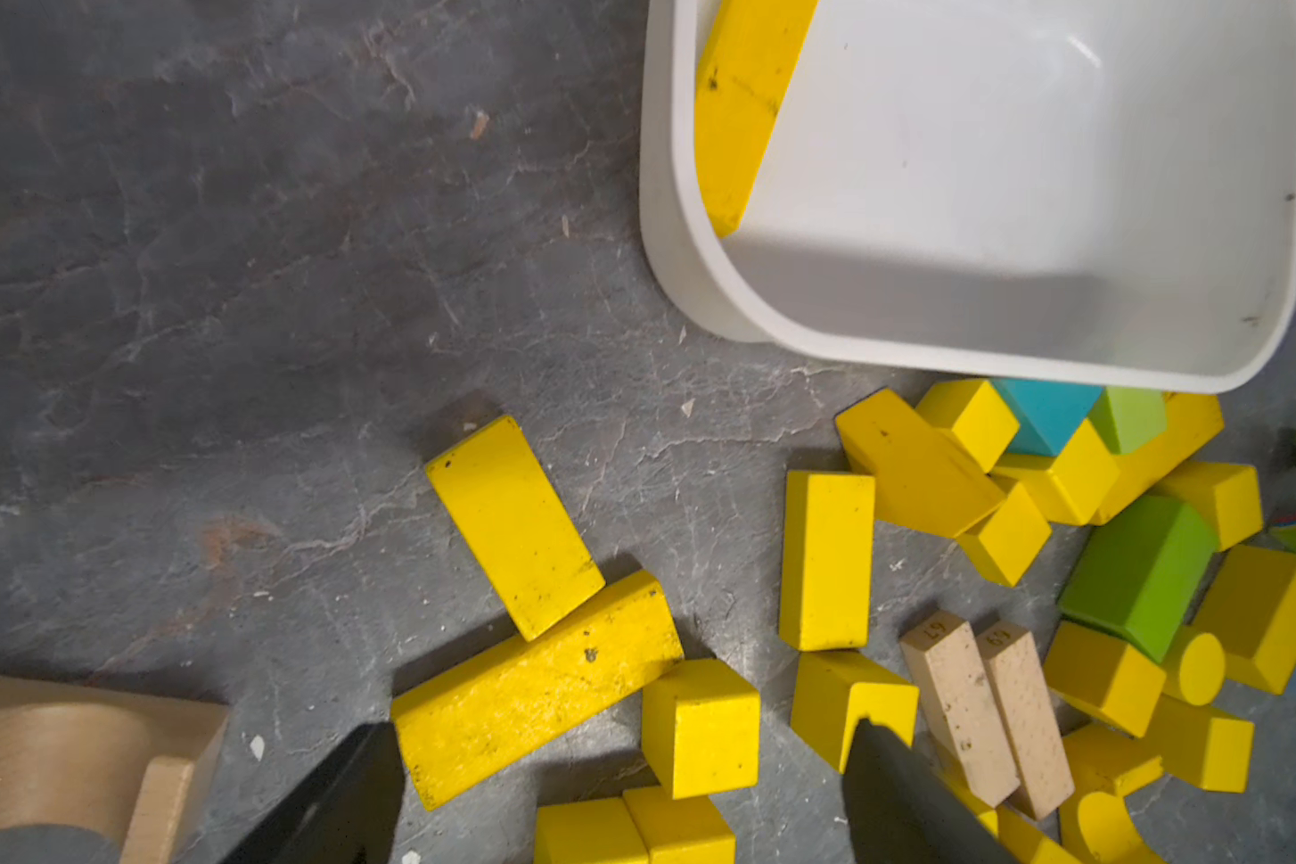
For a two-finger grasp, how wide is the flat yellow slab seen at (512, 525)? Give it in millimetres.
about 31 mm
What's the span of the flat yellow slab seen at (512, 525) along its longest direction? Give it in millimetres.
about 61 mm
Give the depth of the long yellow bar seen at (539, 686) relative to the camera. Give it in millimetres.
about 189 mm
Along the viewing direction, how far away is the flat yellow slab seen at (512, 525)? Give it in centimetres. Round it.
about 18 cm
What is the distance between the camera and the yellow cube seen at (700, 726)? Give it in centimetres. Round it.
about 19 cm
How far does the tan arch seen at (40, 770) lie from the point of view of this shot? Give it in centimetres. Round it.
about 15 cm
